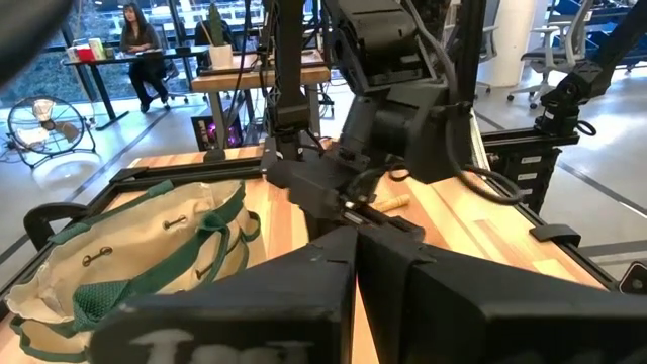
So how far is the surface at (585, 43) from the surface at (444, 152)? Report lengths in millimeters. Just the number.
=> 4261
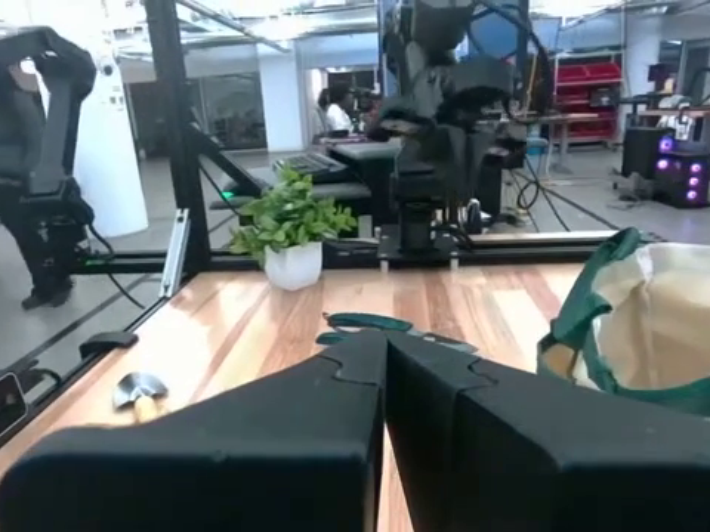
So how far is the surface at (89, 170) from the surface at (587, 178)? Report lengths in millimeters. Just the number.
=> 4420
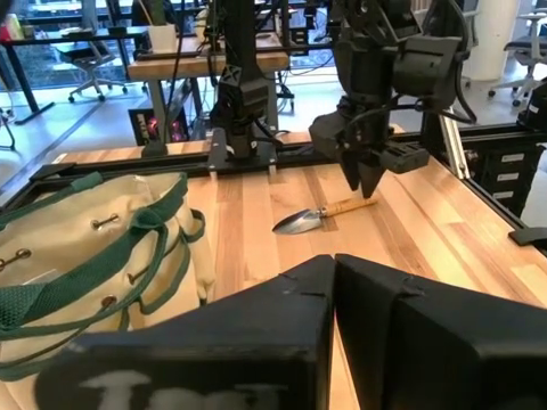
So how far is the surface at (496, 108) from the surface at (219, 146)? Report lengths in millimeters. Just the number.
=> 3367
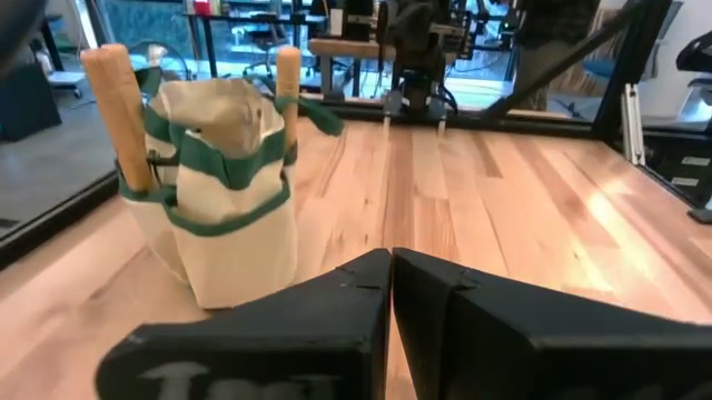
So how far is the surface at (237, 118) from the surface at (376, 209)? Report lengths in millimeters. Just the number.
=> 184
